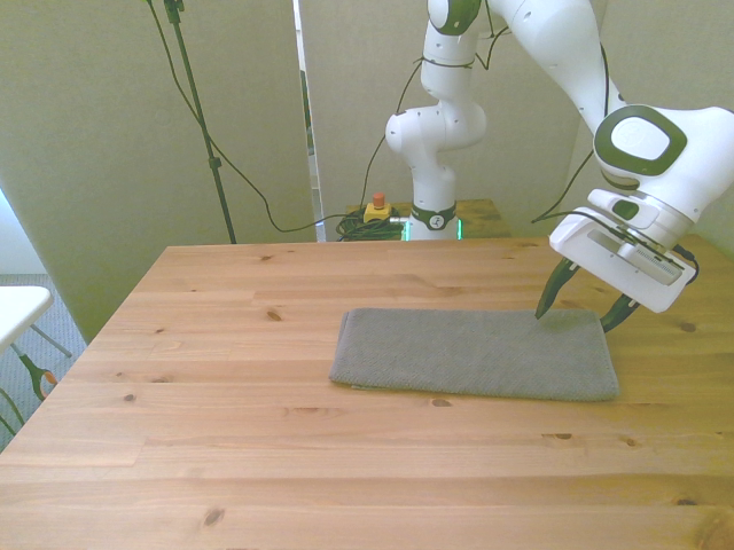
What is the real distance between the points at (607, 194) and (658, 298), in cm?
17.6
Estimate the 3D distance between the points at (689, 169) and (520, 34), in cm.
32.2
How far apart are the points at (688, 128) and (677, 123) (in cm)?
1.5
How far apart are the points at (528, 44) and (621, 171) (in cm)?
24.8
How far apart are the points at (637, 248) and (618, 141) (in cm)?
14.8
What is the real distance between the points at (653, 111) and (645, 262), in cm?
20.2
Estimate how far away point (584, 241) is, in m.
0.629
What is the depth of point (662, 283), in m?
0.641
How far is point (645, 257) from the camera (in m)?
0.633
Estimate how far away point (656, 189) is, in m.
0.596
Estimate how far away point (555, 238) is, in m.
0.637
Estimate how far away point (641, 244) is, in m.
0.613
